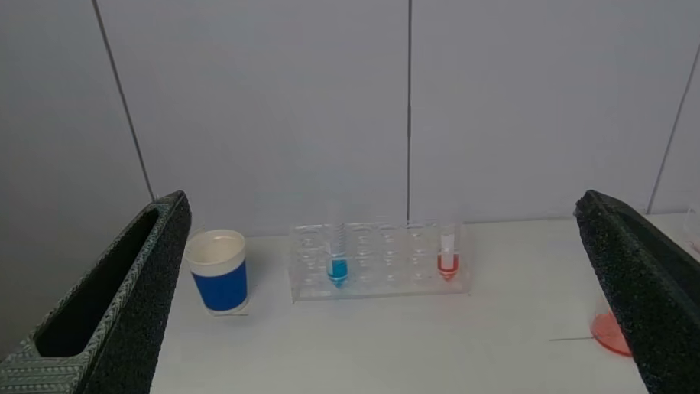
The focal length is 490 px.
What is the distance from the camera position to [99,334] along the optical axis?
0.252ft

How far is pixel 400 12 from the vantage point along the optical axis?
2.101 feet

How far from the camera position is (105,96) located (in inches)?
27.31

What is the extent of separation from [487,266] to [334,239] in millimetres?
223

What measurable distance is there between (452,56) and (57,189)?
2.096ft

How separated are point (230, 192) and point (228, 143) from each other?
85 mm

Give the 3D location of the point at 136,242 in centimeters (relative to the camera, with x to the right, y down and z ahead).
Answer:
(-4.3, 0.9, 9.9)

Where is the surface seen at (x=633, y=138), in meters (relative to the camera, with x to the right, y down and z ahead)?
(0.423, -0.087, 0.740)

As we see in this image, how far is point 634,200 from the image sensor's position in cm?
79.6

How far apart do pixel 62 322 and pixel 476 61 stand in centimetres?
66.6

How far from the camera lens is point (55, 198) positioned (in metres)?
0.789

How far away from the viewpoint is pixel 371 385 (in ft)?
1.727

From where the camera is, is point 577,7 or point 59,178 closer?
point 577,7

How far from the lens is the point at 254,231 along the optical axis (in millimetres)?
816

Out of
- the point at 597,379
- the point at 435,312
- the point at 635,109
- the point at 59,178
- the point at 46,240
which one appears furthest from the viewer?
the point at 46,240

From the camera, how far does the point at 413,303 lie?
2.101 feet

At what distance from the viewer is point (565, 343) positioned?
0.564 m

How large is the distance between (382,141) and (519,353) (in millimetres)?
346

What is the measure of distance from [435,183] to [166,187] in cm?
42.1

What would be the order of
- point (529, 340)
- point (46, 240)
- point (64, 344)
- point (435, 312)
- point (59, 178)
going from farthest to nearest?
point (46, 240) > point (59, 178) > point (435, 312) > point (529, 340) > point (64, 344)

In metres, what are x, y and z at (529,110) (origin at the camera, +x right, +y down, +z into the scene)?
(0.257, -0.123, 0.712)

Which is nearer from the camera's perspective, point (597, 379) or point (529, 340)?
point (597, 379)

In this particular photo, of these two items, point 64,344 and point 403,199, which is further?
point 403,199
